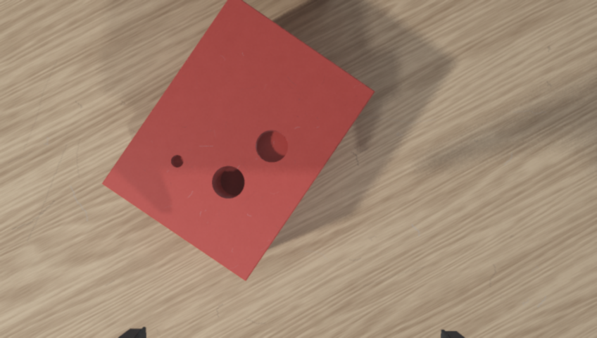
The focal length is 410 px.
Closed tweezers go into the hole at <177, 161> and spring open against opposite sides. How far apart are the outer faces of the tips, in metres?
0.005 metres
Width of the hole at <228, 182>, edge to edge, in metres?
0.014 metres
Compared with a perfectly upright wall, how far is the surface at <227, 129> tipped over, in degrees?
90 deg
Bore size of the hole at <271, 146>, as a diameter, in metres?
0.014 metres
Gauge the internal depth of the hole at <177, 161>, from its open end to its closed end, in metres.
0.004 metres
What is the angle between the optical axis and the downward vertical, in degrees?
1 deg
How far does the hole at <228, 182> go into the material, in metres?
0.022 metres
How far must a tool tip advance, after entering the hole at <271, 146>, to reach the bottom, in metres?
0.007 metres
